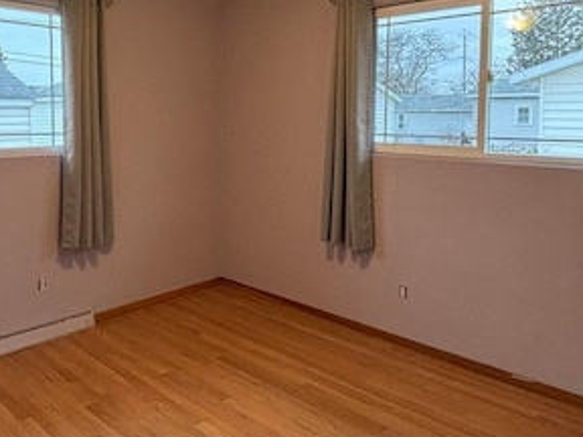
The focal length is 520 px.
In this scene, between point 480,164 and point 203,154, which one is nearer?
point 480,164

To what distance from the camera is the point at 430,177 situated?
336 cm

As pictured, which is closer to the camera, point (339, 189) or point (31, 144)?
point (31, 144)

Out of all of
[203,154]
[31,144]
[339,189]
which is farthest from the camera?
[203,154]

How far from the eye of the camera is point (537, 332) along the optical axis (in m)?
3.14

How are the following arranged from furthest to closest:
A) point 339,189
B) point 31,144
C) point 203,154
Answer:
1. point 203,154
2. point 339,189
3. point 31,144

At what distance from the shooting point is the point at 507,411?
2.96 metres

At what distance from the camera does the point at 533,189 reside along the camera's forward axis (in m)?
3.04

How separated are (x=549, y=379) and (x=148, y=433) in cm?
207

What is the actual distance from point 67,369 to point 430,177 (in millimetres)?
2407

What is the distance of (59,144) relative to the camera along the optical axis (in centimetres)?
315

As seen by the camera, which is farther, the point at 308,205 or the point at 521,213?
the point at 308,205

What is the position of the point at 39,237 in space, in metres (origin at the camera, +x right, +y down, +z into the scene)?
(-1.63, 0.12, 3.13)

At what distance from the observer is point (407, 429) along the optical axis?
8.88ft

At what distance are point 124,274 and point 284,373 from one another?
54.4 inches

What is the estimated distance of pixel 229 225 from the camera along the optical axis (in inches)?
174

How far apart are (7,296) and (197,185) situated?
1.72 meters

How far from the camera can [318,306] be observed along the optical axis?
3.98 metres

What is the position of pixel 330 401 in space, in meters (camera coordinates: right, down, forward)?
(0.15, 0.89, 2.88)

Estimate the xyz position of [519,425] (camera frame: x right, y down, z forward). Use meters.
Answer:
(0.99, 0.91, 2.84)

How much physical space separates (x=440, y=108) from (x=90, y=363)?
2.58m

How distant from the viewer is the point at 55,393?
8.74ft

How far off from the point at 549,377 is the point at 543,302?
0.38 meters
